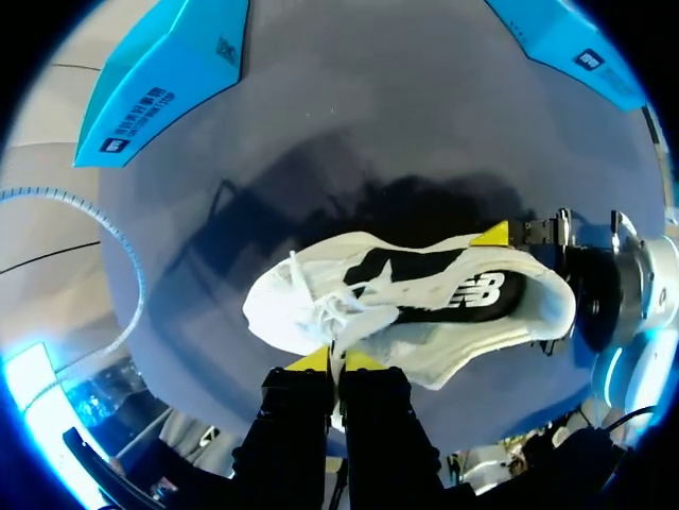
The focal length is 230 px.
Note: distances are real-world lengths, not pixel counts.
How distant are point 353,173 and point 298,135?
2.99 inches

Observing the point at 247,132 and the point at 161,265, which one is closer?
the point at 247,132

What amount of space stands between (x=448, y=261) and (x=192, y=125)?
1.201 feet

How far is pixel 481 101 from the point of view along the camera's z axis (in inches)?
6.37

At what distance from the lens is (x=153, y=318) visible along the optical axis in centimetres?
33.8

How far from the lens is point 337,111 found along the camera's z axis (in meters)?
0.199

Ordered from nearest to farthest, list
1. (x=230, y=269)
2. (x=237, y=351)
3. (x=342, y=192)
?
(x=342, y=192)
(x=230, y=269)
(x=237, y=351)

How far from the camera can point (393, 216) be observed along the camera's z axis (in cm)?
21.1

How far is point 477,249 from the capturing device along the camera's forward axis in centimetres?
15.3

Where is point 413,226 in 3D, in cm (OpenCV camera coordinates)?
(7.4, -3.3, 21.0)

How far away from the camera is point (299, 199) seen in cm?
22.7

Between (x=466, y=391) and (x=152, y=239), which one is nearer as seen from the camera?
(x=466, y=391)

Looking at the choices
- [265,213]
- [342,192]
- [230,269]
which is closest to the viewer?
[342,192]

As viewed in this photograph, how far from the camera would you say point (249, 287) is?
0.856 feet

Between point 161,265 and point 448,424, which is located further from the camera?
point 161,265

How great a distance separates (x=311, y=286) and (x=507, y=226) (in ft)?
0.549

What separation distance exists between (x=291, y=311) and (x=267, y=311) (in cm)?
2.7

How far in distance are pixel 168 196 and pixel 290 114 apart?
0.229 m

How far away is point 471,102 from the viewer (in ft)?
0.542

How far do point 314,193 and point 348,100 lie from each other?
11.1cm

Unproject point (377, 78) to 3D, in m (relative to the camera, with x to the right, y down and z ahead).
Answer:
(0.043, -0.198, 0.182)

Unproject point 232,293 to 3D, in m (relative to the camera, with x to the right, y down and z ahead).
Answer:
(-0.137, 0.044, 0.270)

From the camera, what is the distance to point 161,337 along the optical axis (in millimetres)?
344
